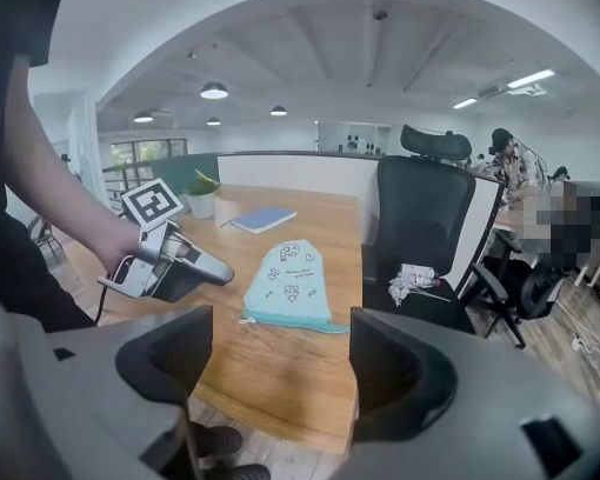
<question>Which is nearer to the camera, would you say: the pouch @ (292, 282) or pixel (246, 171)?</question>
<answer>pouch @ (292, 282)</answer>
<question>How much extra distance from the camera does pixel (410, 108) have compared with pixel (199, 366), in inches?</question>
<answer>158.6</answer>
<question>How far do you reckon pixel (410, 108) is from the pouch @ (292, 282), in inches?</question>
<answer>252.8</answer>
